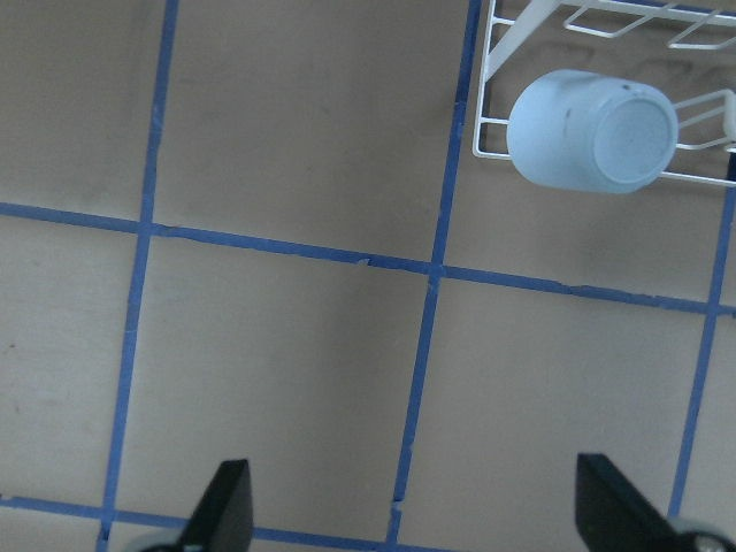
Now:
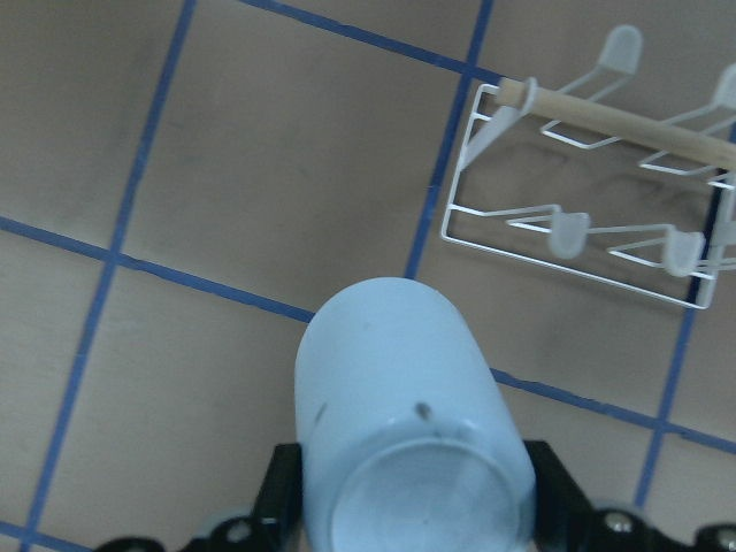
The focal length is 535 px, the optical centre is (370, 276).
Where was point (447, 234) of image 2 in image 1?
[480, 149]
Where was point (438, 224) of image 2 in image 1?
[470, 141]
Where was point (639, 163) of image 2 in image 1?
[669, 44]
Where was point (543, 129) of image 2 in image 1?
[566, 23]
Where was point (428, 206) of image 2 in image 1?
[456, 124]
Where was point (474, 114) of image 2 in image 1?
[492, 19]
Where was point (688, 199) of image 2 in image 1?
[718, 75]
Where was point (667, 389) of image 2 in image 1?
[717, 272]
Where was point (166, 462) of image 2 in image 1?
[235, 422]
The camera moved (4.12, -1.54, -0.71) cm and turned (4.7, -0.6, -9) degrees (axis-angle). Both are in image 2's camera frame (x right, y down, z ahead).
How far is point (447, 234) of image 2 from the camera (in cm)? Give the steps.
In image 1: (480, 149)
Lens distortion: small
Corrected for the turn = (480, 149) rotated by (-4.7, 0.6, 9) degrees = (499, 213)
Parallax in x = 499 - 447 = 52 px
Pixels from centre = 499 - 370 = 129 px
Depth = (focal length * move right - pixels from centre * move ahead) / parallax = (535 * 4.12 - 129 * (-0.71)) / 52 = (2204.2 - (-91.59)) / 52 = 2295.79 / 52 = 44.1 cm
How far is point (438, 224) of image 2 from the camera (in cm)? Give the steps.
In image 1: (470, 141)
Lens distortion: small
Corrected for the turn = (470, 141) rotated by (-4.7, 0.6, 9) degrees = (490, 204)
Parallax in x = 490 - 438 = 52 px
Pixels from centre = 490 - 370 = 120 px
Depth = (focal length * move right - pixels from centre * move ahead) / parallax = (535 * 4.12 - 120 * (-0.71)) / 52 = (2204.2 - (-85.2)) / 52 = 2289.4 / 52 = 44.0 cm
